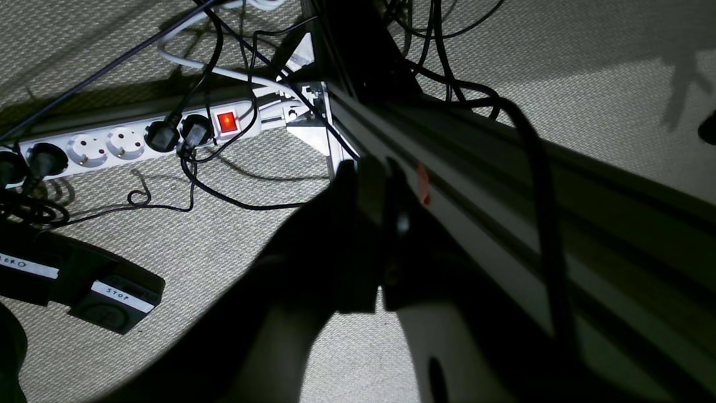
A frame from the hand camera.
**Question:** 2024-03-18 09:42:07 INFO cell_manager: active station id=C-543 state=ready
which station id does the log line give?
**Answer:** C-543

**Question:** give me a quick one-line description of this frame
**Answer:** A wrist or gripper camera looks down at a grey carpeted floor with a white power strip, plugs and tangled cables at the left, a dark pedal-like box below it, and a long dark beam running down the right.

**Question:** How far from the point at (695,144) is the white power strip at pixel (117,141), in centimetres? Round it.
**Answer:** roughly 121 centimeters

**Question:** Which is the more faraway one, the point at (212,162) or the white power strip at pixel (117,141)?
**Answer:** the point at (212,162)

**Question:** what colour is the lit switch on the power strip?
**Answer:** red

